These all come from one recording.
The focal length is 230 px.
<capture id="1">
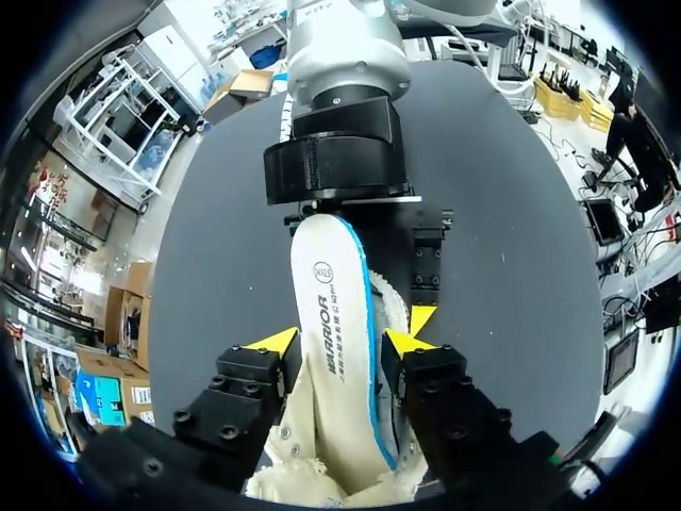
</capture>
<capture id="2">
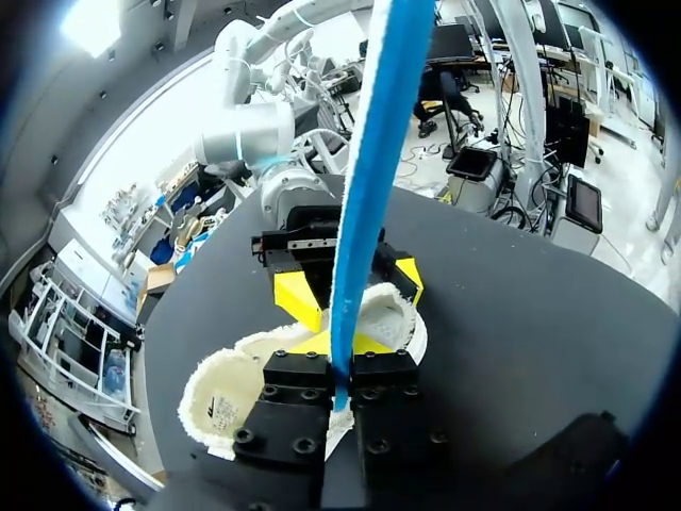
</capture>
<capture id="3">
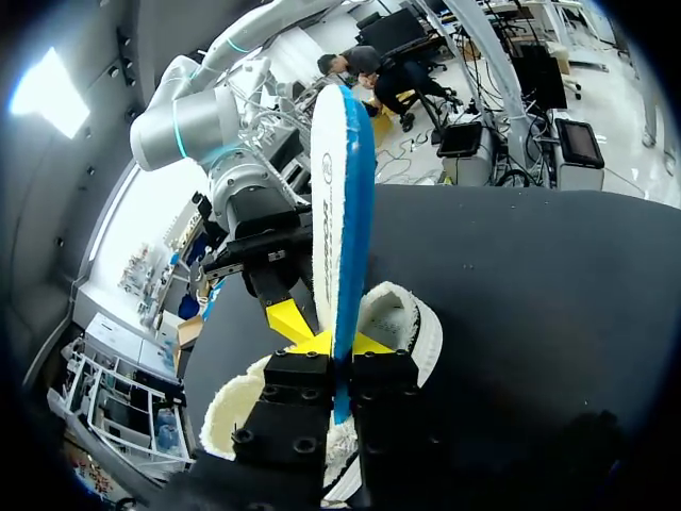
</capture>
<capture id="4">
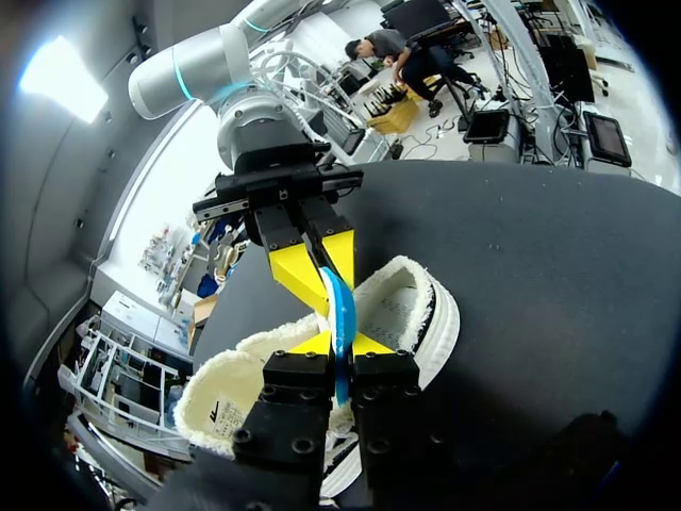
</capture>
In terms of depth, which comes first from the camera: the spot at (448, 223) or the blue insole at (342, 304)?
blue insole at (342, 304)
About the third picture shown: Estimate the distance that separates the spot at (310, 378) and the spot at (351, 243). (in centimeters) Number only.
5.1
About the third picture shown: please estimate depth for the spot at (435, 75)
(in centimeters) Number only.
222.9
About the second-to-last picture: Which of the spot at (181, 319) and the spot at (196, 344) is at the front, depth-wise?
spot at (196, 344)
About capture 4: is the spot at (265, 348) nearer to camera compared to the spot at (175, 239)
yes
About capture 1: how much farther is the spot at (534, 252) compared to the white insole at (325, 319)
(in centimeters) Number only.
4.3
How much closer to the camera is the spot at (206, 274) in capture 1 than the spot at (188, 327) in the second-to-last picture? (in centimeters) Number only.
90.5
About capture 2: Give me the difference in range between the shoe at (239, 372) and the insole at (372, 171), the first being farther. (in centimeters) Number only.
7.7
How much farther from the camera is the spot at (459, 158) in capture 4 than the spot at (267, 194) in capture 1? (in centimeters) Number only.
115.7
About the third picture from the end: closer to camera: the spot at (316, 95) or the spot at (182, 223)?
spot at (182, 223)
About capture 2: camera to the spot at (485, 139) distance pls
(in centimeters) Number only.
91.0
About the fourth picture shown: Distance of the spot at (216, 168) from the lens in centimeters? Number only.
382.0
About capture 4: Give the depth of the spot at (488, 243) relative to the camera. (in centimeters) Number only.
15.3
